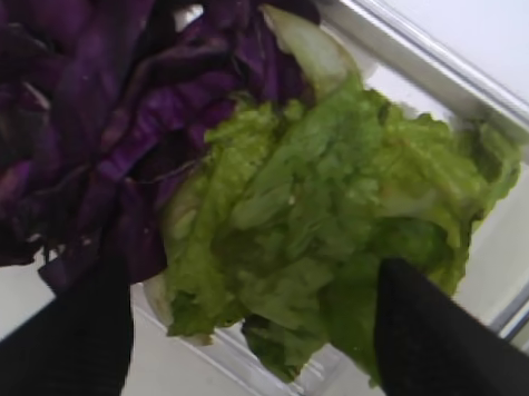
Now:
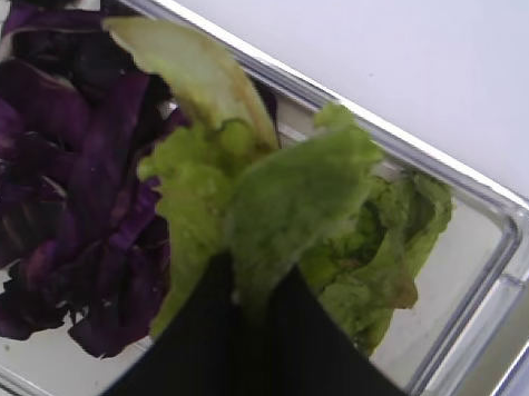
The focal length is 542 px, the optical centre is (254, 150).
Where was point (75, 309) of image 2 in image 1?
[49, 246]
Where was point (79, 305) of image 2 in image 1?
[54, 241]
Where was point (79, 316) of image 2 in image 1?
[53, 254]
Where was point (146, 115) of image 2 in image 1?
[156, 20]
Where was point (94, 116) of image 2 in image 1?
[93, 13]
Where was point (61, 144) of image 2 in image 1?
[51, 44]
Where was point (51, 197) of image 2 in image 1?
[32, 108]
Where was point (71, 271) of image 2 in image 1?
[48, 200]
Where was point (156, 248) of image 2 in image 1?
[152, 185]
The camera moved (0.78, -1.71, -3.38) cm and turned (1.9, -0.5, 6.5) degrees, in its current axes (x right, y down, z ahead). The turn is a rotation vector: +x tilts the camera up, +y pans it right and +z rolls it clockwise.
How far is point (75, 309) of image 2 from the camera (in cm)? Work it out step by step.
Same point in image 1: (49, 246)
Lens distortion: small
Without the rotation = (49, 246) rotated by (-1.9, 0.5, -6.5) degrees = (66, 287)
Disparity in y = 287 − 309 = -22 px
Pixels from centre = 287 − 150 = 137 px
Depth = (focal length × move down − pixels from centre × move ahead) ÷ disparity = (542 × (-1.71) − 137 × (-3.38)) ÷ (-22) = (-926.82 − (-463.06)) ÷ (-22) = -463.76 ÷ (-22) = 21.1 cm
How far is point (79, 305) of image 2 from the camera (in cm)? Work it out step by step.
Same point in image 1: (54, 241)
Lens distortion: small
Without the rotation = (54, 241) rotated by (-1.9, 0.5, -6.5) degrees = (71, 281)
Disparity in y = 281 − 305 = -24 px
Pixels from centre = 281 − 150 = 131 px
Depth = (focal length × move down − pixels from centre × move ahead) ÷ disparity = (542 × (-1.71) − 131 × (-3.38)) ÷ (-24) = (-926.82 − (-442.78)) ÷ (-24) = -484.04 ÷ (-24) = 20.2 cm
